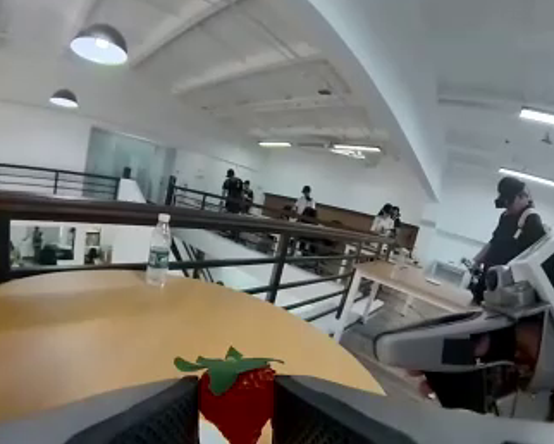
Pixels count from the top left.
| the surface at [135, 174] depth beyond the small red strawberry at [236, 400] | 571 cm. |
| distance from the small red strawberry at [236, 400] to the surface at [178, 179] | 724 cm. |
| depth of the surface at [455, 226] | 534 cm. |
